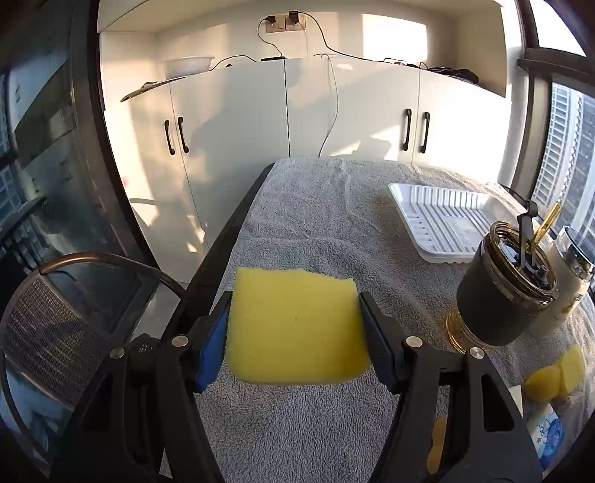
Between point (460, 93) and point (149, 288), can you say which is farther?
point (149, 288)

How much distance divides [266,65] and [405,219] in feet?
1.811

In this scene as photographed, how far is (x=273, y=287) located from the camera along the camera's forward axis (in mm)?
110

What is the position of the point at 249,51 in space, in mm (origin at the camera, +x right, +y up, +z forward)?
(-203, 823, 752)

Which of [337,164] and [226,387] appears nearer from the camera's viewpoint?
[226,387]

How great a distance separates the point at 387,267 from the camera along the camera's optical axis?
26.0 cm

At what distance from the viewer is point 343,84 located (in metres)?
0.512

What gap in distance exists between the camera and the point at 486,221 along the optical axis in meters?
0.326

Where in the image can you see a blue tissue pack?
[547, 442]

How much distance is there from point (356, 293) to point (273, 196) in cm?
33.1

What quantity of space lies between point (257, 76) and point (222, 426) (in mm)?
721

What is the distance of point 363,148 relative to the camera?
0.620 m

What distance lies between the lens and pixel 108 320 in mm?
839

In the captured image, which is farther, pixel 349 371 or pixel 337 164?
pixel 337 164

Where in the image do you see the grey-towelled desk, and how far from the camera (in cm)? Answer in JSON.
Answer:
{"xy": [316, 222], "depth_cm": 34.1}

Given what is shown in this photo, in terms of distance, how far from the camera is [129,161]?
72.4 cm

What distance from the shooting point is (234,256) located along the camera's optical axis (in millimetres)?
291

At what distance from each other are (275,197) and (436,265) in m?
0.292

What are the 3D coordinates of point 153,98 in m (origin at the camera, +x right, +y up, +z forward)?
(-0.482, 0.475, 0.561)
